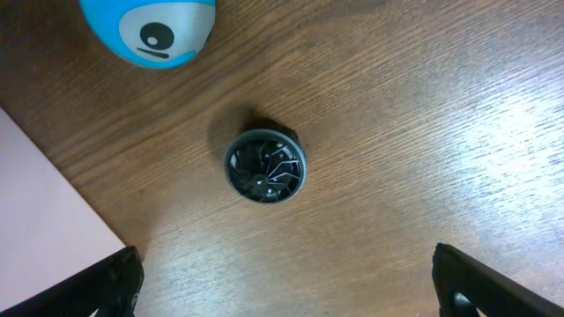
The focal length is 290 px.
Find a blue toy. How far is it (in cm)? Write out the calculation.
Location: (153, 31)
Opposite edges: (96, 33), (209, 33)
Apparent span = 209 - 96 = 113 px
Real span ≈ 5.0 cm
Distance = focal length × real span / apparent span = 290 × 5.0 / 113 = 12.8 cm
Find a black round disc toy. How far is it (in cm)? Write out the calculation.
Location: (265, 158)
Opposite edges: (226, 165), (306, 165)
Apparent span = 306 - 226 = 80 px
Real span ≈ 5.0 cm
Distance = focal length × real span / apparent span = 290 × 5.0 / 80 = 18.1 cm
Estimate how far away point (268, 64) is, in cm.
17.5
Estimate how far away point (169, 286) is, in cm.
27.2
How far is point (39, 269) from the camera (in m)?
0.284
